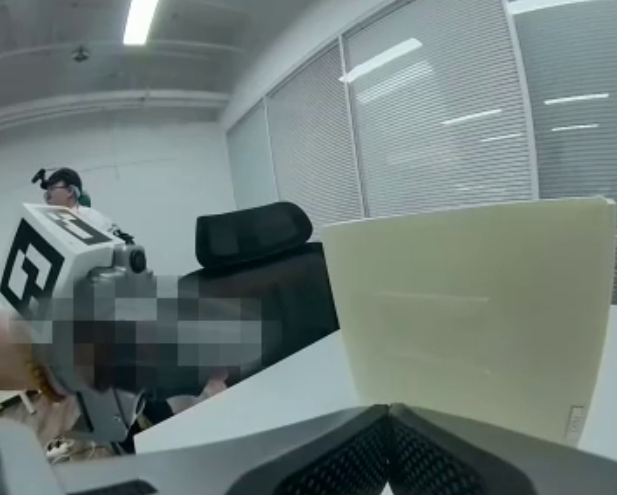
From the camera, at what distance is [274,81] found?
6.510 ft

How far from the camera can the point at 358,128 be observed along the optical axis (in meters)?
1.445

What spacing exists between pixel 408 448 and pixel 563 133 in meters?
1.160

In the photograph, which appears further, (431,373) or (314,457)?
(431,373)

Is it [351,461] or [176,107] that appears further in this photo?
[176,107]

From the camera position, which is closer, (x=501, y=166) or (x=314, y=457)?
(x=314, y=457)

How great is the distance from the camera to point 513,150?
0.817 m

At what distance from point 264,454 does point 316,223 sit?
182.4 centimetres

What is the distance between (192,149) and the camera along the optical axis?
2830 mm

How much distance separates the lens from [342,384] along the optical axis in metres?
0.401

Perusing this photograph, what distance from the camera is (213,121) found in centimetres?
294.2

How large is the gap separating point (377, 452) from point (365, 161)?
1.499 meters

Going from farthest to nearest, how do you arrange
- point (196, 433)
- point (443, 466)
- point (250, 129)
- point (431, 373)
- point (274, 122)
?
point (250, 129) → point (274, 122) → point (196, 433) → point (431, 373) → point (443, 466)

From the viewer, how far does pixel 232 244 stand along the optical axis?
639 millimetres

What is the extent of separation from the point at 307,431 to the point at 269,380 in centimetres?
42.1

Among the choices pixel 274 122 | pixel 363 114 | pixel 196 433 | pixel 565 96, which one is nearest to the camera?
pixel 196 433

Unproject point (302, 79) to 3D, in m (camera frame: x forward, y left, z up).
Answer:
(1.757, 0.096, 1.160)

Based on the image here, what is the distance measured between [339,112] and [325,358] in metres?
1.472

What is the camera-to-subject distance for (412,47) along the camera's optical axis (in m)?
1.086

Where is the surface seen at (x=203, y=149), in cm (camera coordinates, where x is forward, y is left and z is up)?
(288.0, 115.3, 104.7)

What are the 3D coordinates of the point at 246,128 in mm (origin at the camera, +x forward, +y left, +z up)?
(2495, 607, 1104)

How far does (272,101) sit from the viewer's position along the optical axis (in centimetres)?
208.8
